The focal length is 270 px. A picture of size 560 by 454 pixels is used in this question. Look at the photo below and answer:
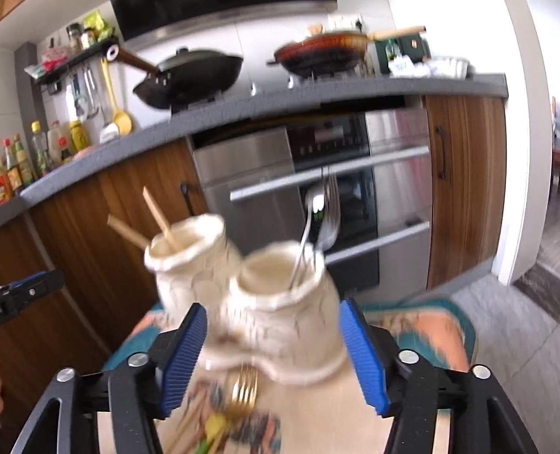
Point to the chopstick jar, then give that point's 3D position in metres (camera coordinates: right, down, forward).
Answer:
(192, 266), at (-0.070, 0.031, 0.205)

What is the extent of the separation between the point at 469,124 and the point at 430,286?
0.554 metres

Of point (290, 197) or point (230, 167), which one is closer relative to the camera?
point (230, 167)

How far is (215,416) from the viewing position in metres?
0.205

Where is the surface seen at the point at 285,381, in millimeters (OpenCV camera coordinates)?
(6, 154, 235)

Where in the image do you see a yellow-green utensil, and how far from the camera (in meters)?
(205, 452), 0.169 meters

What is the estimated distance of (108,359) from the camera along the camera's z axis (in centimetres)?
61.8

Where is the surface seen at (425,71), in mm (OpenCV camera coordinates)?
(446, -482, 631)

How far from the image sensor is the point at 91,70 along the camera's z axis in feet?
2.412

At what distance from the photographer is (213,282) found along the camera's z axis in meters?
0.214

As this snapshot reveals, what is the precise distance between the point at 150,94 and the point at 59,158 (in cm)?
50.3

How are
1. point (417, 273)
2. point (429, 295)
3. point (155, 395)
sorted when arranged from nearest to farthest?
point (155, 395) → point (417, 273) → point (429, 295)

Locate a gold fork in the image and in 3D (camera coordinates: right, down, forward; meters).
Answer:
[244,391], at (-0.035, 0.166, 0.232)

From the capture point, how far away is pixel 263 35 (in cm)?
89.9

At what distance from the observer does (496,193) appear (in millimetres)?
738

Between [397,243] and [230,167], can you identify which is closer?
[230,167]

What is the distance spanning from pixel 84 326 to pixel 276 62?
1039 mm

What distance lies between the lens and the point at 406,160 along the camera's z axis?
2.007 ft

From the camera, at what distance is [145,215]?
20.72 inches

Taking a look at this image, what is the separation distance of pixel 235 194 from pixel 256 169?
0.245 ft
